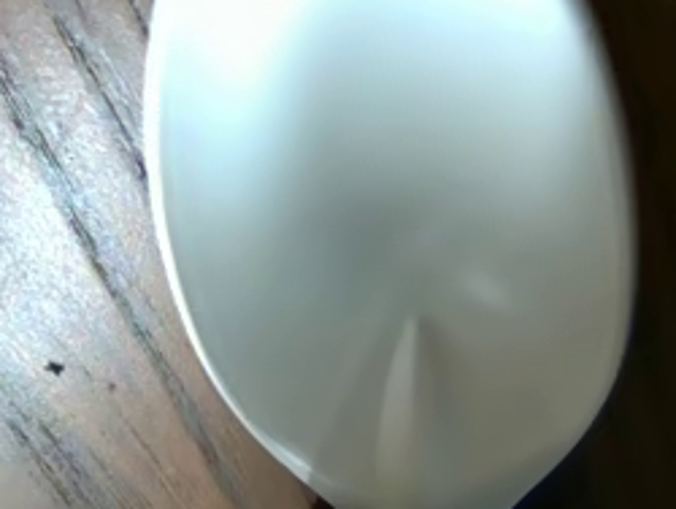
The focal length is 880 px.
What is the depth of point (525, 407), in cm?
8.3
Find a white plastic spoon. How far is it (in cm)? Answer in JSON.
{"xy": [396, 177], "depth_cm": 7.4}
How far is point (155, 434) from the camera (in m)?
0.088
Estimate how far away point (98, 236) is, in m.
0.080
